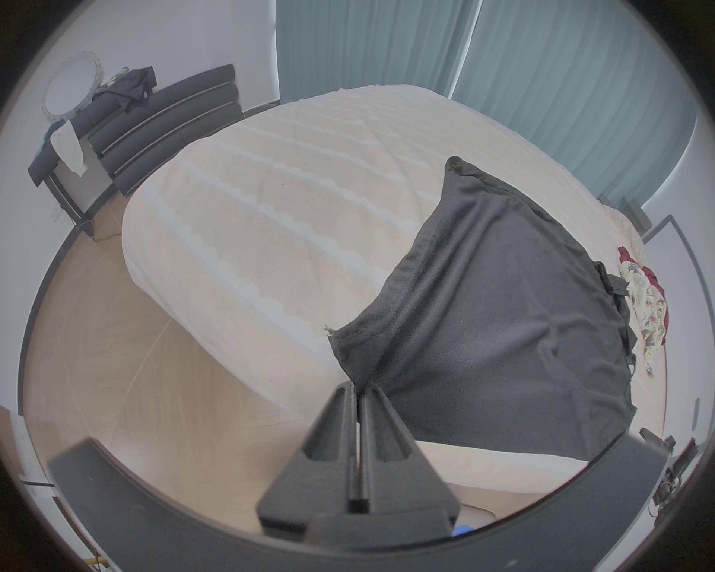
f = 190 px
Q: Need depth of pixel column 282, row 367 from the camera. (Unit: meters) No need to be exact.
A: That's 0.13 m.
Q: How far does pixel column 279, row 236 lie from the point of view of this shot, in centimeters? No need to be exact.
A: Depth: 18 cm.
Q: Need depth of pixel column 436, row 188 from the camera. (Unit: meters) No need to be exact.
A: About 0.25 m.
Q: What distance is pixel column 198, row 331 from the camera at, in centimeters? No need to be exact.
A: 15 cm or so.
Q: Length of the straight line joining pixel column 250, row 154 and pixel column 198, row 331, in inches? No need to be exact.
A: I get 11 in.
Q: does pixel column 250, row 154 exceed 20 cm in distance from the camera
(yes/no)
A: yes
